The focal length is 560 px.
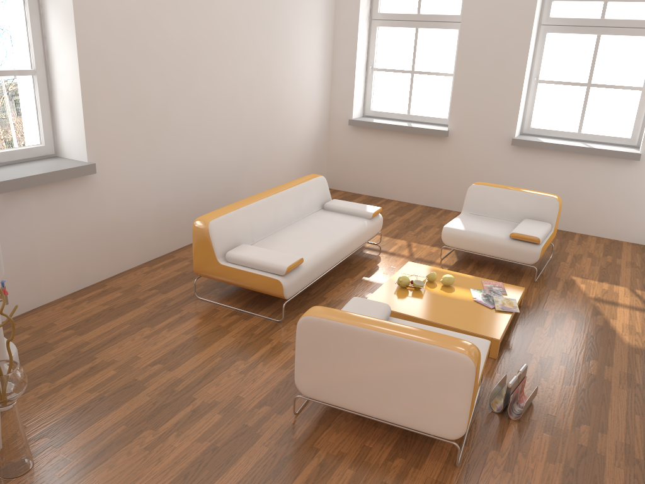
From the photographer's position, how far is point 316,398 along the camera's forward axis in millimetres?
2945

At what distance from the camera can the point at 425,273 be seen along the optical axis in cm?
471

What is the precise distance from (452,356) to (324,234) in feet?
8.15

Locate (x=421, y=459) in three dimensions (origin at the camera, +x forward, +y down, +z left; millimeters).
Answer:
(2807, 1094, -495)

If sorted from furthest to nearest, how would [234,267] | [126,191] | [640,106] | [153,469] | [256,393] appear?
[640,106] > [126,191] > [234,267] > [256,393] > [153,469]

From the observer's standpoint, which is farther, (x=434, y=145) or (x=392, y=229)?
(x=434, y=145)

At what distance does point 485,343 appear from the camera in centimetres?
324

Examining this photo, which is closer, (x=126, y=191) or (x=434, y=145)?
(x=126, y=191)

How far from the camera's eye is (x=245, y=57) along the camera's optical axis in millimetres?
5723

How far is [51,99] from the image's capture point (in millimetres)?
4262

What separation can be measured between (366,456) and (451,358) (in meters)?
0.70

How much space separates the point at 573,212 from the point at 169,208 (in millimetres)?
4518

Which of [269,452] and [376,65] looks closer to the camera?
[269,452]

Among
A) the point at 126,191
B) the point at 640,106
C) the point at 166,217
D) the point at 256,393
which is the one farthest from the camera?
the point at 640,106

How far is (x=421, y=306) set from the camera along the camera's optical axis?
4.11 meters

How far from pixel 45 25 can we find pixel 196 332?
8.17 feet

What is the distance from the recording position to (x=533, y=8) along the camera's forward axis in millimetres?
6090

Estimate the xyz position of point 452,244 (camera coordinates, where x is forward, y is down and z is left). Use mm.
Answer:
(5315, 27, -1238)

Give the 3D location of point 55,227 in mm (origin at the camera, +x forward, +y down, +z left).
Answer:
(4128, -109, 1976)

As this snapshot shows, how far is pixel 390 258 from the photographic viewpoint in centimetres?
543

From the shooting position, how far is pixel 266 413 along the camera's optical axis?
10.1 ft

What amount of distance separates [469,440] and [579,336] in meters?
1.64

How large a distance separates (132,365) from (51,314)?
1.00 meters
